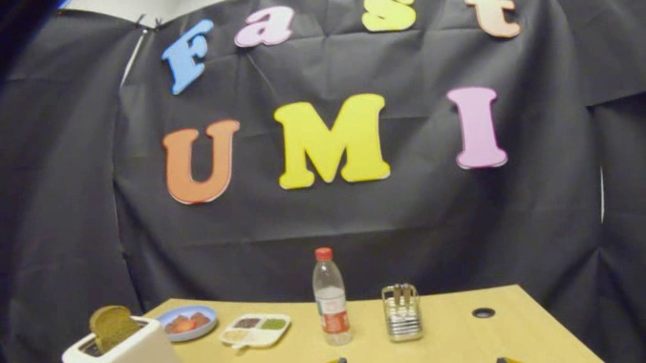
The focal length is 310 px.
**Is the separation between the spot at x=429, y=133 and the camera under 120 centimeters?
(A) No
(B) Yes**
B

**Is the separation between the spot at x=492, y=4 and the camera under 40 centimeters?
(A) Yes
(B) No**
B

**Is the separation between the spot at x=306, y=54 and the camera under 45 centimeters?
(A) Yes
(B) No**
B

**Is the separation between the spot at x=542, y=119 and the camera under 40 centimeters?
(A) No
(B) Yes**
A

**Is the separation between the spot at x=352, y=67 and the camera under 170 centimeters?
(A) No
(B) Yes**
B

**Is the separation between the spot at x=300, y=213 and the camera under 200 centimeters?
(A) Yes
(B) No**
A

